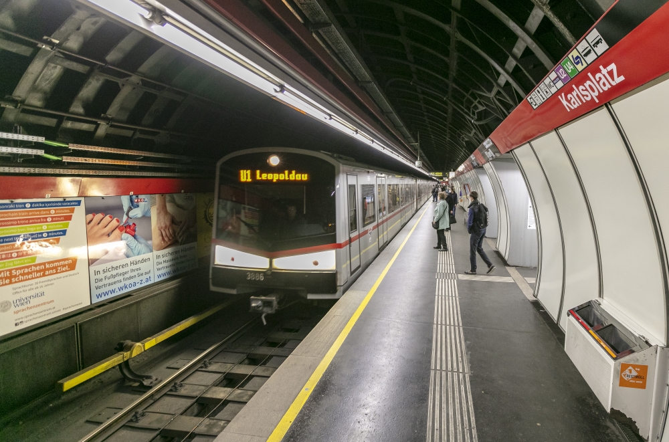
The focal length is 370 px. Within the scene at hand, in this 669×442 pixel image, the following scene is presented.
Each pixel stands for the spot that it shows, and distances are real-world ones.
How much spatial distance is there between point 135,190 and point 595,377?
19.0 feet

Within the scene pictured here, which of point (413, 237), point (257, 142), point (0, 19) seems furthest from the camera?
point (413, 237)

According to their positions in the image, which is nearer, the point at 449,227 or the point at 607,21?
the point at 607,21

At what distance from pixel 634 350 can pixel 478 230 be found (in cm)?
455

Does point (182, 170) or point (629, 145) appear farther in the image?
point (182, 170)

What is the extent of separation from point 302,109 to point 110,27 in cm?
240

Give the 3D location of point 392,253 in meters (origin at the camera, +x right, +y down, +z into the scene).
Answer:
(1.43, 0.81, 9.23)

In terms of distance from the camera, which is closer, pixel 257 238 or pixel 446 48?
pixel 257 238

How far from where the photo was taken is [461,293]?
239 inches

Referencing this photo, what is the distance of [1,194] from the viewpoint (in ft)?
12.2

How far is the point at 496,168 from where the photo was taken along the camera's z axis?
27.4ft

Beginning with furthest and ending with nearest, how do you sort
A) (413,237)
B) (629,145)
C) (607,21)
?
(413,237) → (629,145) → (607,21)

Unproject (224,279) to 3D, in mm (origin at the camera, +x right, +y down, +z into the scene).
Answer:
(-1658, 877, 5641)

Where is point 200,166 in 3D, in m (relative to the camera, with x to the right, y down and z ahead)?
(-2.49, -1.01, 6.95)

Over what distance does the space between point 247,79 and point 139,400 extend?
11.7 feet

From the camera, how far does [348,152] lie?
1228 cm

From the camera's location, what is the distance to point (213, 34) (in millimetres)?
2285

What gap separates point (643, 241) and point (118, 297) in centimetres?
592

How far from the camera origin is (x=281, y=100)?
12.1 feet

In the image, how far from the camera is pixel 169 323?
20.6ft

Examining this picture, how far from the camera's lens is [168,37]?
7.14 ft

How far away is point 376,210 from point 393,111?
9.90 feet

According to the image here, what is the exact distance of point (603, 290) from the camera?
3.49 m
